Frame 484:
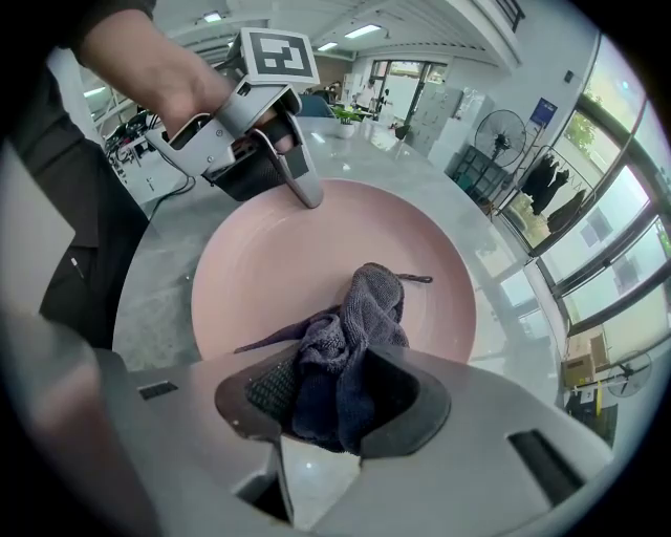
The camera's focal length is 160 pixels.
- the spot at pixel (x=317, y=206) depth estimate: 18.8cm.
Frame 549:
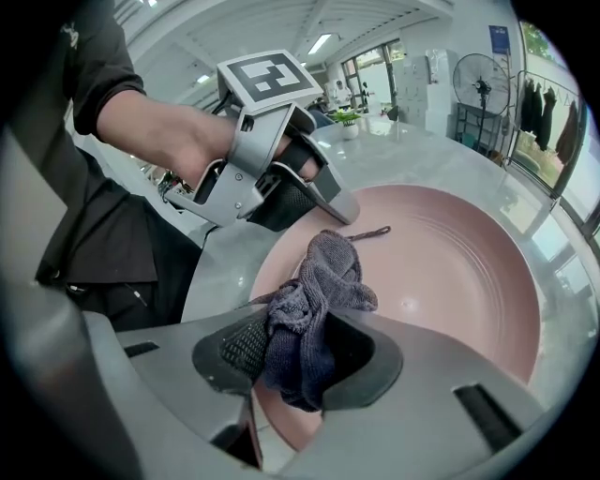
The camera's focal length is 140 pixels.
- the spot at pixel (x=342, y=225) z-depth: 16.4cm.
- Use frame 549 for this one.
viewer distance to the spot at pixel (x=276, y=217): 16.1cm.
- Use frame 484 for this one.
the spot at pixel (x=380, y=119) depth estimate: 376.1cm.
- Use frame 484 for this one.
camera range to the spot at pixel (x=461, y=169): 216.7cm.
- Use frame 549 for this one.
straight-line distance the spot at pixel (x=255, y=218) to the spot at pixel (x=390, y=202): 16.3cm.
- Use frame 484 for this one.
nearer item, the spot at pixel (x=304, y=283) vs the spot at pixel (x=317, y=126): The spot at pixel (x=304, y=283).
